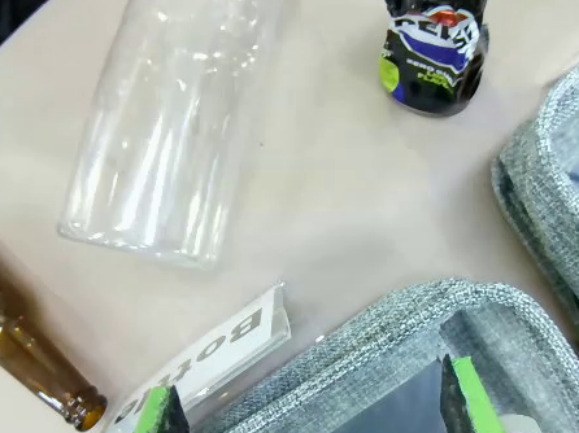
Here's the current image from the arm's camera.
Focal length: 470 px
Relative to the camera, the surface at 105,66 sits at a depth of 29.3 cm.
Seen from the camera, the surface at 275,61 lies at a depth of 27.7 cm.
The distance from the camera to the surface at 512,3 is 26.2 cm.
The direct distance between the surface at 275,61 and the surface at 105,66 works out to 11.7 cm.
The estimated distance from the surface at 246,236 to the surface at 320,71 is 10.7 cm.
